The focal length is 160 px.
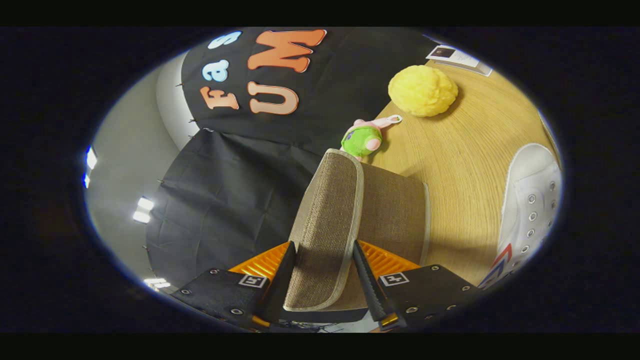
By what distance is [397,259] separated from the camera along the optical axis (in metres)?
0.095

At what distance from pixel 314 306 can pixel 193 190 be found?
0.902 meters

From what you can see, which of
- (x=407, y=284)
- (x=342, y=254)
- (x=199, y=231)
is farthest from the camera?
(x=199, y=231)

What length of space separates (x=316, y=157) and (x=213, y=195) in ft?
2.006

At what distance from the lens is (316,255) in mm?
132

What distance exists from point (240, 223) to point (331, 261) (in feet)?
2.429

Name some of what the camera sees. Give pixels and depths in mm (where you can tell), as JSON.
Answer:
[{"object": "tabletop", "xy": [465, 159]}, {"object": "storage box", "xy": [395, 210], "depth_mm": 162}]

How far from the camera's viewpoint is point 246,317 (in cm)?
5.0

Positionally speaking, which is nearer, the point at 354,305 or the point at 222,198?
the point at 354,305

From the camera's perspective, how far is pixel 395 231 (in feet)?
0.516

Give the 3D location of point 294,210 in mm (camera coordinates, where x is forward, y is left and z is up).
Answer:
(860, 62, -37)

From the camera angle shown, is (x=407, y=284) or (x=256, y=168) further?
(x=256, y=168)

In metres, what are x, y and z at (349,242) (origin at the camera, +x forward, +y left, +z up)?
(0.136, -0.039, -0.034)

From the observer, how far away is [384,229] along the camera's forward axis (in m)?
0.155

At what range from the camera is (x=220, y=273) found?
0.081 metres

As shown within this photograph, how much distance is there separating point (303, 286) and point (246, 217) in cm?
73.1

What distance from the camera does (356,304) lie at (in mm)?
137

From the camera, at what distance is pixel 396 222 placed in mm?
159
